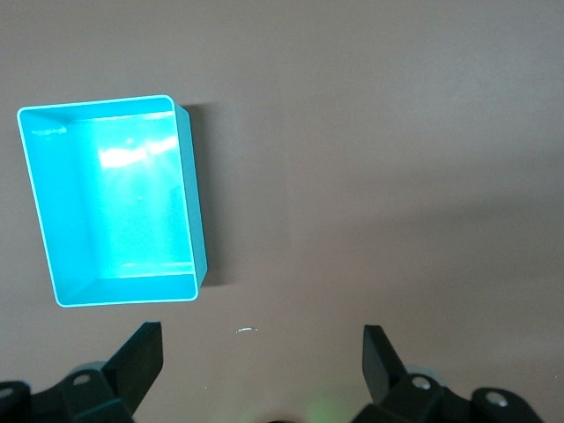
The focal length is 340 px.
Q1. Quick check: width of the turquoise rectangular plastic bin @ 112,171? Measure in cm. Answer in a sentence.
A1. The turquoise rectangular plastic bin @ 112,171 measures 25 centimeters across.

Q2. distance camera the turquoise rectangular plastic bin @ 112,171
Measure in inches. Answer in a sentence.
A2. The depth of the turquoise rectangular plastic bin @ 112,171 is 24 inches.

